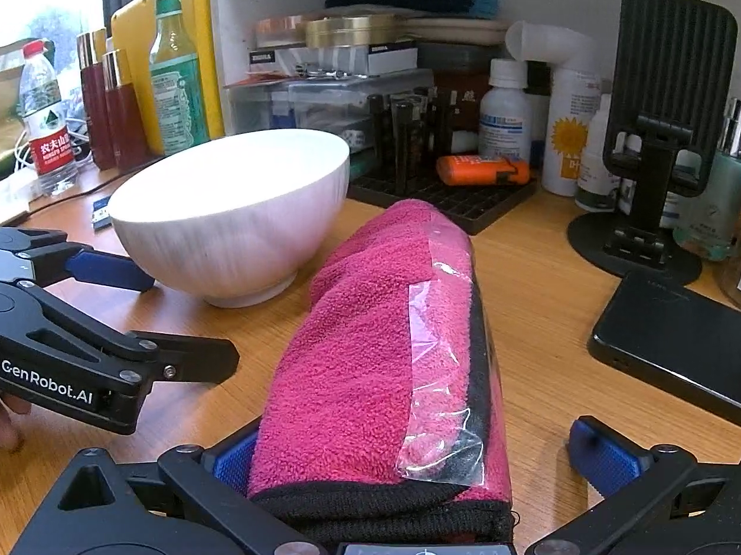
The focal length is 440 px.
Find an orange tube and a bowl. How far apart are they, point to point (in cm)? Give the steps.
Orange tube: at (465, 168), depth ≈ 28.3 cm
Bowl: at (226, 219), depth ≈ 15.1 cm
Offset across the image ≈ 12.0 cm
Depth offset = 28.3 - 15.1 = 13.2 cm
Distance = sqrt(offset across the image^2 + depth offset^2) = sqrt(12.0^2 + 13.2^2) = 17.8 cm
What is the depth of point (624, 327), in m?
0.180
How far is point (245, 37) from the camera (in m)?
0.308
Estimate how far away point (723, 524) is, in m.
0.056
